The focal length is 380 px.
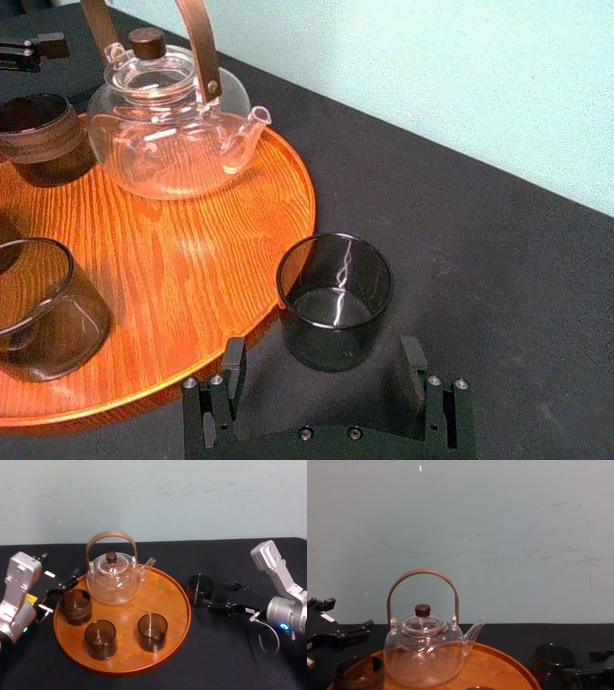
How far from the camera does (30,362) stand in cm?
20.5

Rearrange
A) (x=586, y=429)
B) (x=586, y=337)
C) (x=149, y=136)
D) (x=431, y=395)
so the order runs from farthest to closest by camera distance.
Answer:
1. (x=149, y=136)
2. (x=586, y=337)
3. (x=586, y=429)
4. (x=431, y=395)

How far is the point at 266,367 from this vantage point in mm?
234

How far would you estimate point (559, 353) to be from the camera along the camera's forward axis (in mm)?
238

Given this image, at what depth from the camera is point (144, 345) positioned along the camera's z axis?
0.242m

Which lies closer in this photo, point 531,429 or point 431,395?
point 431,395

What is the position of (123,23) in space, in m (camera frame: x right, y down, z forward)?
(-0.324, -0.371, 0.652)

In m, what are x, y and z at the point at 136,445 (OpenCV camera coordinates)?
(-0.094, 0.115, 0.204)

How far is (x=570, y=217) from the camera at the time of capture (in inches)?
12.64

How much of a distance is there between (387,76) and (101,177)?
1.001 ft

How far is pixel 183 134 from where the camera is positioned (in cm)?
29.0

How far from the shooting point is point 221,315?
10.06 inches

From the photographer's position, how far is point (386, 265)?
0.221 meters

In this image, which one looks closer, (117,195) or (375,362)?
(375,362)

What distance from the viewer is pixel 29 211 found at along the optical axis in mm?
328

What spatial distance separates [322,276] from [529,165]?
0.234 metres

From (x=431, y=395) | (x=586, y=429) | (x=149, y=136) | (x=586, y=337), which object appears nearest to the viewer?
(x=431, y=395)

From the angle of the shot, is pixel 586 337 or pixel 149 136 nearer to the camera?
pixel 586 337

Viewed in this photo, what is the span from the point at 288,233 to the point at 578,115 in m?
0.251

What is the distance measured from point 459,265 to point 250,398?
0.588ft

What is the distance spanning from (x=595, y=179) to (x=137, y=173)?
383mm

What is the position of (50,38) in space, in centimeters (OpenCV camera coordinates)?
(-21.2, -16.2, 30.7)

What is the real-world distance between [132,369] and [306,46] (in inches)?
15.37
